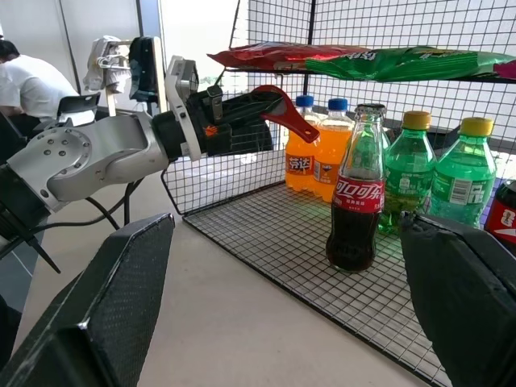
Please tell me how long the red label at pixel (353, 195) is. 49 mm
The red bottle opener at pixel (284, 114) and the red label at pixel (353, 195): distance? 116 mm
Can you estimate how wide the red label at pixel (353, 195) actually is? 31 mm
